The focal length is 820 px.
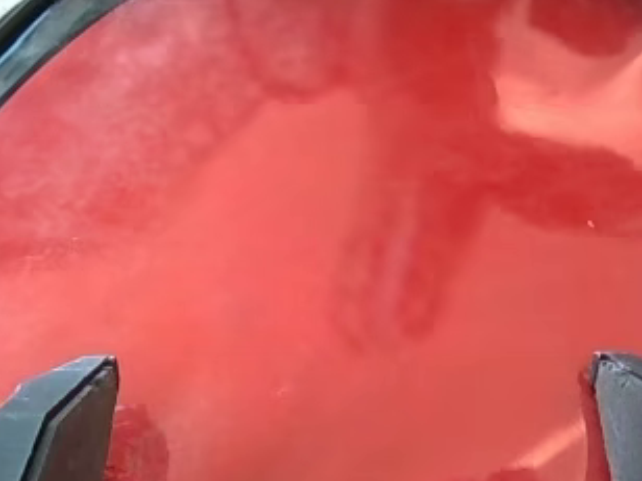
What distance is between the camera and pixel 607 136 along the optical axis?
0.512 feet

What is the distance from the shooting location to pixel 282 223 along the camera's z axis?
0.147m

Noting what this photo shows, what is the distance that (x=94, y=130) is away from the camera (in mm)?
155

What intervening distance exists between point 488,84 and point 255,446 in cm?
8.3

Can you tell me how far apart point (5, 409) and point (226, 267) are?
0.055 meters

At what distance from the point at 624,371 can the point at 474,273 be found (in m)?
0.034

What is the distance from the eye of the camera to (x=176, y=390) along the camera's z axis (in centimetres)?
13.0

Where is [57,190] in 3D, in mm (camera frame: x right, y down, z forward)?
(-48, -9, 149)

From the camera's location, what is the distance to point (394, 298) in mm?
140

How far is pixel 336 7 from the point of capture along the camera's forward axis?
0.171 meters

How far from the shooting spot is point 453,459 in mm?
126

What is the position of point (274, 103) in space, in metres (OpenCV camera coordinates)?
(-0.009, -0.026, 0.160)

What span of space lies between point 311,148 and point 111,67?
4.3 cm

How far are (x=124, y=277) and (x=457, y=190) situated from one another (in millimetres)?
61

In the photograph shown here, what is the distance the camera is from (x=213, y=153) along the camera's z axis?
0.505 ft

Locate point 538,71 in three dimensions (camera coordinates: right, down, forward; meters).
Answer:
(0.042, -0.032, 0.164)

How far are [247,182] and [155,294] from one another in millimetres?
27

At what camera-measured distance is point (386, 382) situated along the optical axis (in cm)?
13.2
